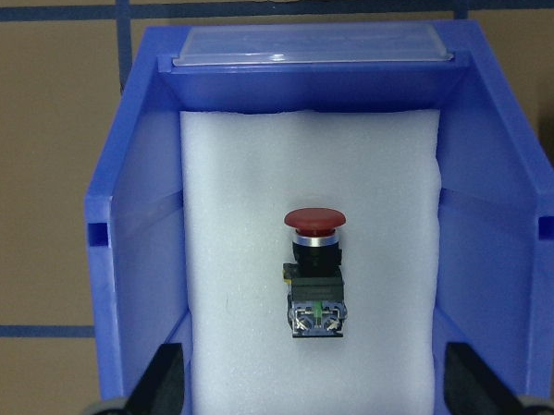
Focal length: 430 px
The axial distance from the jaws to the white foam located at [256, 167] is 13.3 centimetres.
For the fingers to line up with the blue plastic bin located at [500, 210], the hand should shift 9.1 centimetres right.
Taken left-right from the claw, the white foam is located 3.2 centimetres left.
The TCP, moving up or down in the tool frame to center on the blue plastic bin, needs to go 4.6 centimetres up.
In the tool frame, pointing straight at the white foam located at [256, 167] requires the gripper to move up.
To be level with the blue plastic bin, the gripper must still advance 5.2 centimetres.
